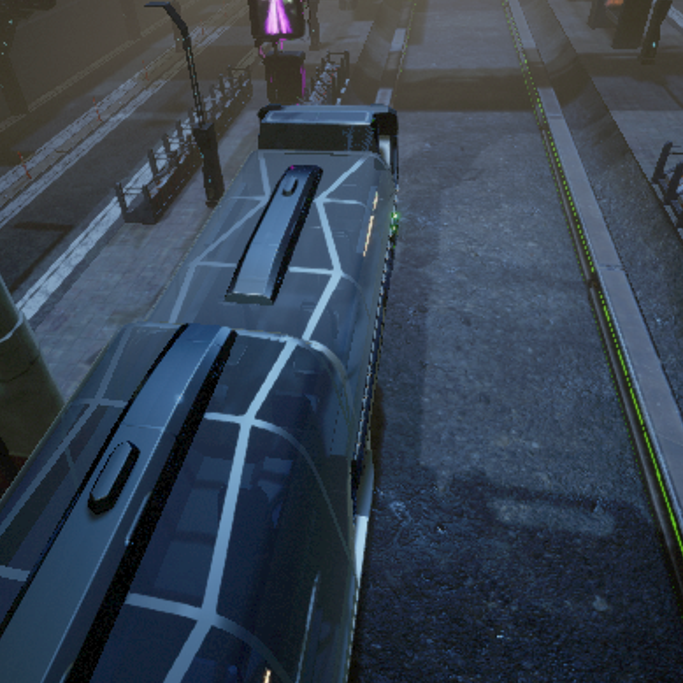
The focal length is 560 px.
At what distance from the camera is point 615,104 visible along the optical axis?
21152 millimetres

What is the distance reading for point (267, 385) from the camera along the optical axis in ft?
15.8

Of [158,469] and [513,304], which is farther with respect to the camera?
[513,304]

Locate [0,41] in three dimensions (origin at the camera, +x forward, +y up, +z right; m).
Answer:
(20.94, 12.40, -14.09)

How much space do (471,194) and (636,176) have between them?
4793 millimetres

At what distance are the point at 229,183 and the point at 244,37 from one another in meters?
18.2

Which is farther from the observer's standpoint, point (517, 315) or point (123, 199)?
point (123, 199)

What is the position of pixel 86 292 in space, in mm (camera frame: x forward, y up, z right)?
(13662, 1271, -6498)

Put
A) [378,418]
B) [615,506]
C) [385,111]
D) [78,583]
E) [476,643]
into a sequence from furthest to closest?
[378,418]
[615,506]
[385,111]
[476,643]
[78,583]

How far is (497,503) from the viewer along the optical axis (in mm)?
10714

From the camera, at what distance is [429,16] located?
36.2 metres

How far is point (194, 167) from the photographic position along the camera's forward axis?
1822 centimetres

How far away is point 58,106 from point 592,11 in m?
26.8

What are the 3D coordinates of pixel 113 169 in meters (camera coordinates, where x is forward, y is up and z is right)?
(18.75, 6.12, -8.12)

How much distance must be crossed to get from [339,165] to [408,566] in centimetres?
691

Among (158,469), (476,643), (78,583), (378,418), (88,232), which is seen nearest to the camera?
(78,583)

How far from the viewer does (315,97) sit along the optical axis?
21262 millimetres

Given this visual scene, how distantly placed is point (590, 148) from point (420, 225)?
7760 millimetres

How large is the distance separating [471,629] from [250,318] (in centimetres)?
581

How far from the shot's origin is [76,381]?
1146 centimetres

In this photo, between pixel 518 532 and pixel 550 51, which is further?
pixel 550 51

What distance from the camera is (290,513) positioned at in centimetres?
732

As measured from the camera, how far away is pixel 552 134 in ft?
66.6
